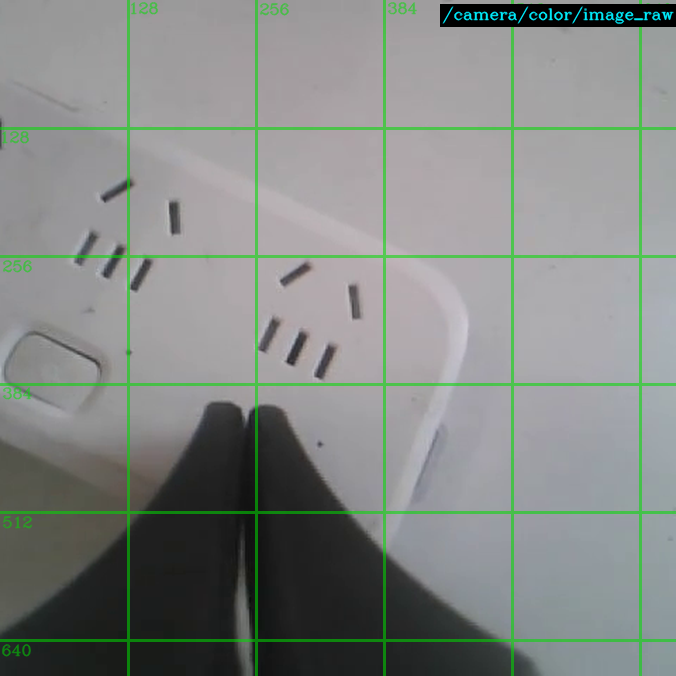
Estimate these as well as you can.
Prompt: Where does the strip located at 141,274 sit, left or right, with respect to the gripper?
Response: Left

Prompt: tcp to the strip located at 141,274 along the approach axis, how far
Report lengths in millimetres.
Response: About 33 mm

